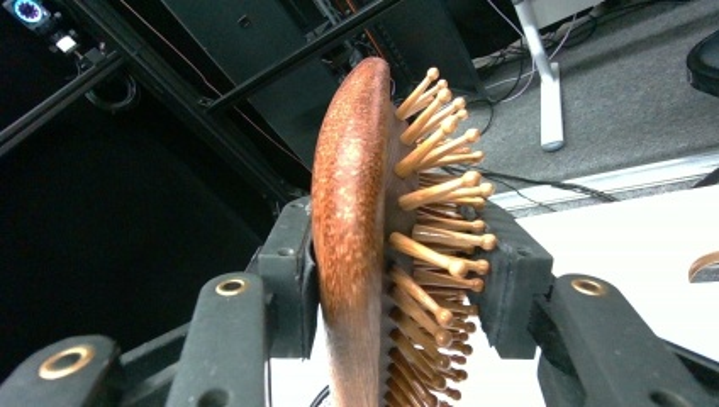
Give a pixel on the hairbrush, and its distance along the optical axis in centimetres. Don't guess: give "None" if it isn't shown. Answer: (351, 212), 7.0 cm
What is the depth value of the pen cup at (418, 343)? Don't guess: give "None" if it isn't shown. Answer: None
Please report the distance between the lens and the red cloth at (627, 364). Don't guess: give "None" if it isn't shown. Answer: None
